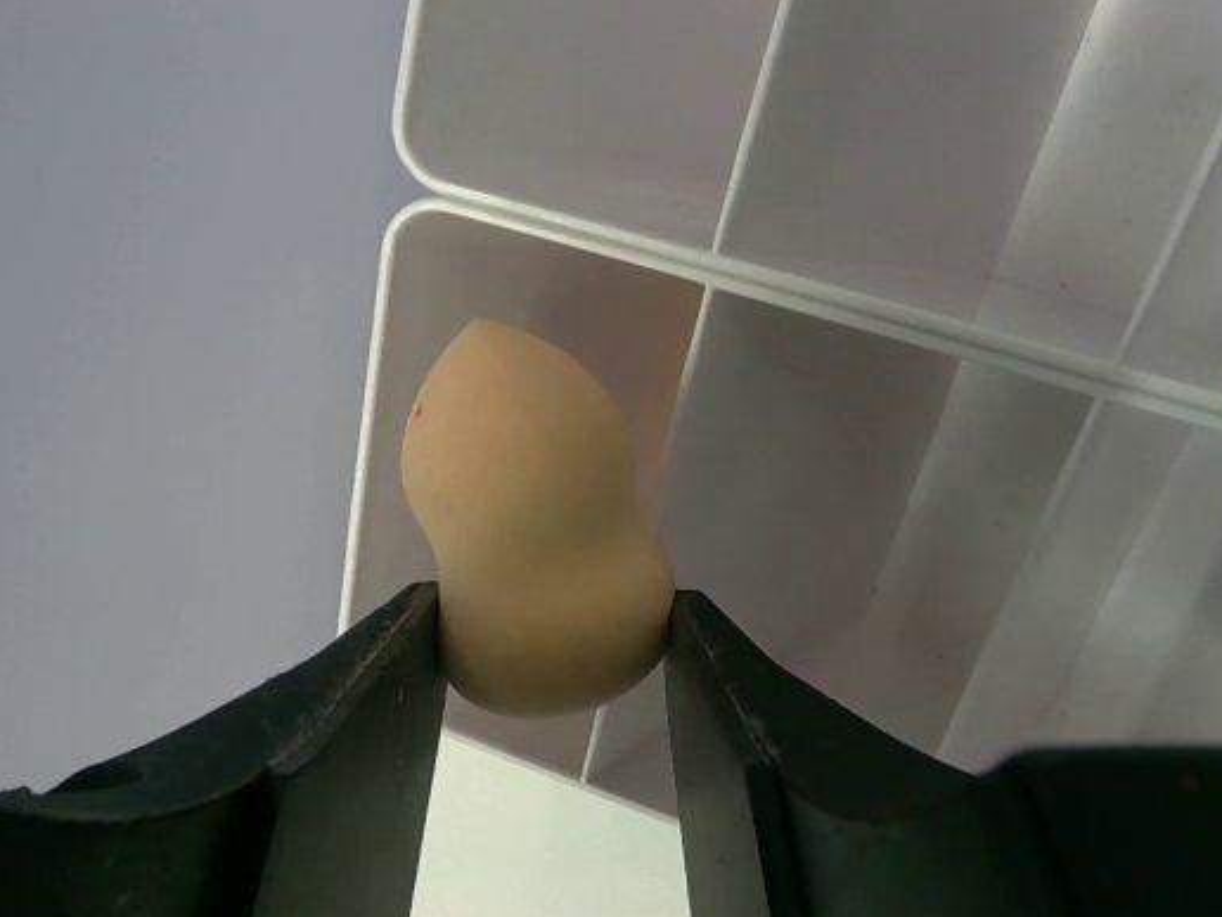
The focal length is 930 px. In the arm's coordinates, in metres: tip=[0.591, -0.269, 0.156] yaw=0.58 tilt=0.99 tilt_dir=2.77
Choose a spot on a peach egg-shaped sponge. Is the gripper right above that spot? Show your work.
Peach egg-shaped sponge: at (557, 584)
Going straight down, the gripper lands at: (557, 608)
Gap right in the image ≈ 0.009 m
Gap up in the image ≈ 0.007 m
Image right, in the arm's axes = (cos(yaw), sin(yaw)) = (cos(0.58), sin(0.58)) = (0.836, 0.548)
Image up, in the arm's axes = (-sin(yaw), cos(yaw)) = (-0.548, 0.836)
Move = gap right × image right + gap up × image up = 0.009 × (0.836, 0.548) + 0.007 × (-0.548, 0.836) = (0.004, 0.011) m
Target = tip + move = (0.591, -0.269) + (0.004, 0.011) = (0.595, -0.258) m
Length of the move = √(0.004² + 0.011²) = 0.012 m
Lined up (within 0.02 m)? 0.012 < 0.02, so yes
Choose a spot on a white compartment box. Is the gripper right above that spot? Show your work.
White compartment box: at (941, 233)
Going straight down, the gripper lands at: (557, 608)
Gap right in the image ≈ 0.030 m
Gap up in the image ≈ 0.065 m
Image right, in the arm's axes = (cos(yaw), sin(yaw)) = (cos(0.58), sin(0.58)) = (0.836, 0.548)
Image up, in the arm's axes = (-sin(yaw), cos(yaw)) = (-0.548, 0.836)
Move = gap right × image right + gap up × image up = 0.030 × (0.836, 0.548) + 0.065 × (-0.548, 0.836) = (-0.011, 0.071) m
Target = tip + move = (0.591, -0.269) + (-0.011, 0.071) = (0.580, -0.198) m
Length of the move = √((-0.011)² + 0.071²) = 0.072 m
Lined up (within 0.02 m)? 0.072 ≥ 0.02, so no
